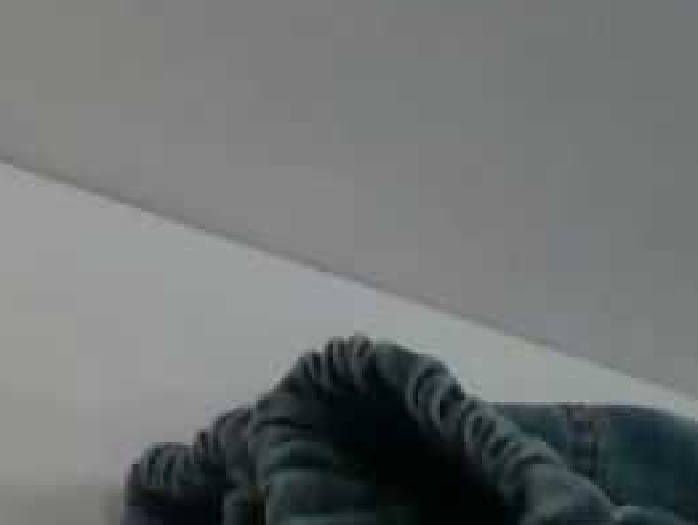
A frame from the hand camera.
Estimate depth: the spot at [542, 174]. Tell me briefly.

Seen from the camera, the spot at [542, 174] lies at a depth of 38 centimeters.

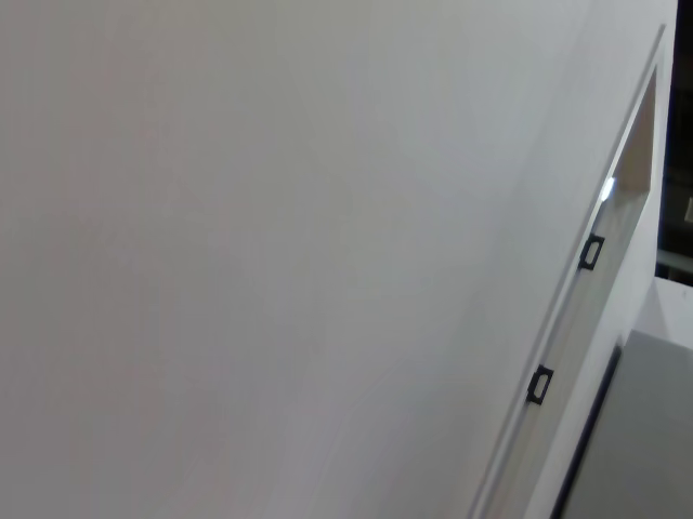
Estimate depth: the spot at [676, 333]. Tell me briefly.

Seen from the camera, the spot at [676, 333] lies at a depth of 267 centimeters.

